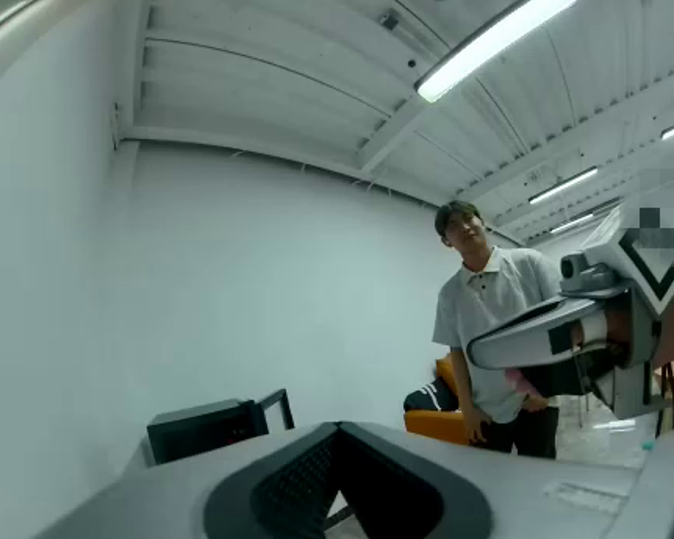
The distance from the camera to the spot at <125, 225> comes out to 1.10m.
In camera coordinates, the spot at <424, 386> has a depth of 1.96m.
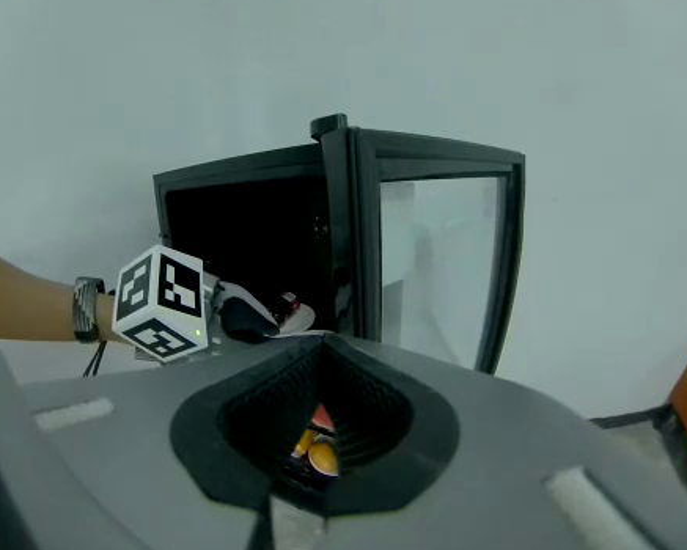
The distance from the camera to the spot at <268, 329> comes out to 0.32m.
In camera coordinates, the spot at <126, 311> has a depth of 0.18m.
